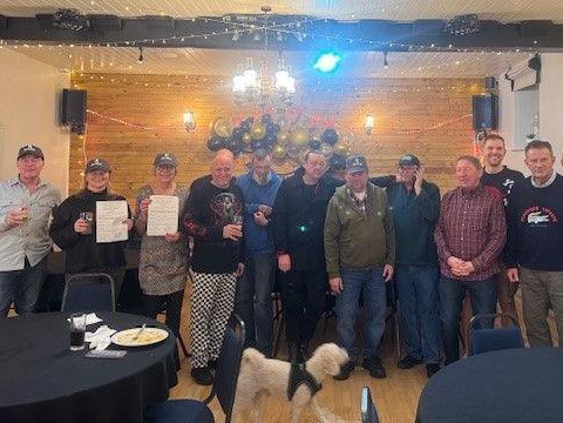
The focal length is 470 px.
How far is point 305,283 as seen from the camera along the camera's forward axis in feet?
11.7

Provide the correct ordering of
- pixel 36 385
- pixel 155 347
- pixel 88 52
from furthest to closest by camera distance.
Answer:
pixel 88 52
pixel 155 347
pixel 36 385

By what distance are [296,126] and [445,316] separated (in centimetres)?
427

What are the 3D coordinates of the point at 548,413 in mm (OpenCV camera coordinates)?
(849, 641, 1447)

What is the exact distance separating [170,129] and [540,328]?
18.7ft

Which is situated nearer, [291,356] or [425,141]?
[291,356]

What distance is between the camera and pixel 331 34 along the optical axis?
4.51 metres

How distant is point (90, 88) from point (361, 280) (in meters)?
5.60

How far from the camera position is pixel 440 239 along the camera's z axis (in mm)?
3249

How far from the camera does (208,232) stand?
3.25 m

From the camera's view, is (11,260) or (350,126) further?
(350,126)

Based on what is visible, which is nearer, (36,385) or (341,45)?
(36,385)

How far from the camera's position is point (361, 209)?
3.33 metres

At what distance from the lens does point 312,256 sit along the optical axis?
3.48 m

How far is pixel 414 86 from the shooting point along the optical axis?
22.9ft

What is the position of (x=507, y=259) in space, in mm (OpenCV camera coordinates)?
(1550, 326, 3139)

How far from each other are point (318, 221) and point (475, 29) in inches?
93.7

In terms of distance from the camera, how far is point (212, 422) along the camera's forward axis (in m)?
2.11

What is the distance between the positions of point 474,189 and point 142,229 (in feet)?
7.64

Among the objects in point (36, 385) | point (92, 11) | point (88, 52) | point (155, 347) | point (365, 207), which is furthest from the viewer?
point (88, 52)

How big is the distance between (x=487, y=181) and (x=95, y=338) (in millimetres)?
2859

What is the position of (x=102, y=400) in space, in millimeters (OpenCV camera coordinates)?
(-638, 675, 1744)

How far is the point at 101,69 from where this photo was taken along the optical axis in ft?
23.0
